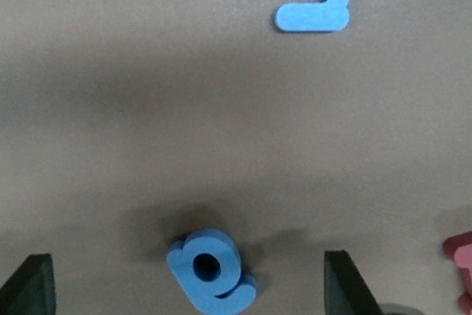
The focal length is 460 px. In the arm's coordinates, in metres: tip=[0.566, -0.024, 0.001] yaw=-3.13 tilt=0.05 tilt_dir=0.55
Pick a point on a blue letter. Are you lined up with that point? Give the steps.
Blue letter: pixel (211, 273)
Where the gripper would land: (189, 259)
Gap right in the image ≈ 0.007 m
Gap up in the image ≈ -0.006 m
Image right, in the arm's axes = (cos(yaw), sin(yaw)) = (cos(-3.13), sin(-3.13)) = (-1.000, -0.012)
Image up, in the arm's axes = (-sin(yaw), cos(yaw)) = (0.012, -1.000)
Move = gap right * image right + gap up * image up = 0.007 * (-1.000, -0.012) + (-0.006) * (0.012, -1.000) = (-0.007, 0.006) m
Target = tip + move = (0.566, -0.024) + (-0.007, 0.006) = (0.559, -0.018) m
Distance to move = sqrt((-0.007)^2 + 0.006^2) = 0.009 m
Lined up (within 0.02 m)? 0.009 < 0.02, so yes
